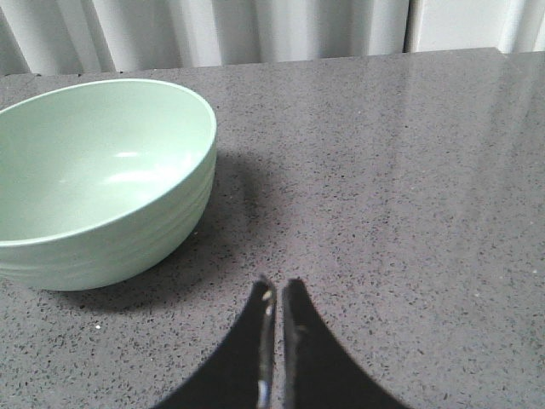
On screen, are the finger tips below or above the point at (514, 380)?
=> above
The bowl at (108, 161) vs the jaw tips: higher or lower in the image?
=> higher
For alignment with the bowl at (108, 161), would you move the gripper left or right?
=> left
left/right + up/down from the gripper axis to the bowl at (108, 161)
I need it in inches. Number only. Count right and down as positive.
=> (-6.0, 1.4)
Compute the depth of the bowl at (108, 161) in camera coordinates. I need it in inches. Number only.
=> 15.3
